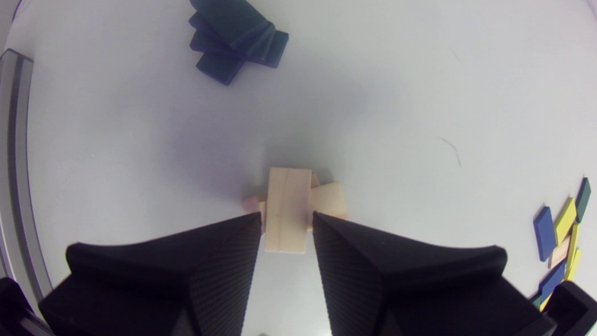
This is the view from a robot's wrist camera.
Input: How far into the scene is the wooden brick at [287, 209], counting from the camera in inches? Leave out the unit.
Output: 5
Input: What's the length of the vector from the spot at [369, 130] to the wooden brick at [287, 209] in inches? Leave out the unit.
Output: 2
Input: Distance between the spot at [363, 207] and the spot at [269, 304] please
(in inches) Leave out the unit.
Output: 3
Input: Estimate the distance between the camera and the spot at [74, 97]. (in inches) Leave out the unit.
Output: 5
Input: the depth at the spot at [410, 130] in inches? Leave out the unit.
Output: 5
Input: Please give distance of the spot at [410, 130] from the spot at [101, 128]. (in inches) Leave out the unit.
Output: 7
